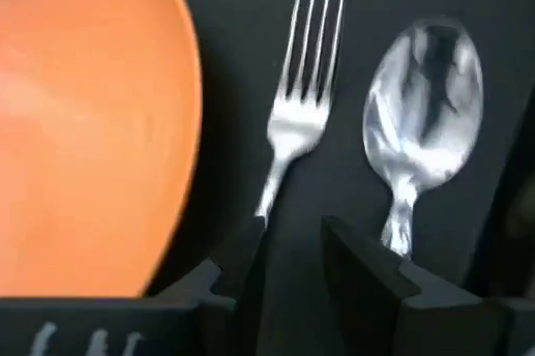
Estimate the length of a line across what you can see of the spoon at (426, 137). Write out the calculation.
Real span: about 4.4 cm
Opposite edges: (363, 114), (470, 153)
Span in pixels = sqrt((470 - 363)^2 + (153 - 114)^2) = 114 px
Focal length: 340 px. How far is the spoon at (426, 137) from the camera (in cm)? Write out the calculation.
Depth = focal length * real span / span in pixels = 340 * 4.4 / 114 = 13.1 cm
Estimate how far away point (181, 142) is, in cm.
14.6
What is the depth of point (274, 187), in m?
0.145
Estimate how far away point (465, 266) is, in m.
0.126
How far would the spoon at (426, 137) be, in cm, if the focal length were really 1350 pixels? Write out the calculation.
Depth = focal length * real span / span in pixels = 1350 * 4.4 / 114 = 52.1 cm
